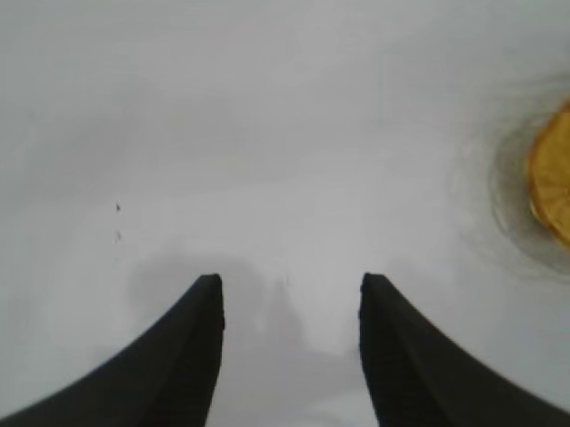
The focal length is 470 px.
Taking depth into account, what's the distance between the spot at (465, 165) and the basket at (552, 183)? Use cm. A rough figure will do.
5 cm
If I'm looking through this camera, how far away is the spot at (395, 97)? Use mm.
331 mm
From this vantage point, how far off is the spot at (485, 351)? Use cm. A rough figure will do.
30 cm
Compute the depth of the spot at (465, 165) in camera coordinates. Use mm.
322 mm
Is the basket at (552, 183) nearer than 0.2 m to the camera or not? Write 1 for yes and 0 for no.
0
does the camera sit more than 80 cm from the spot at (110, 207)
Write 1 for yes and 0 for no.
0
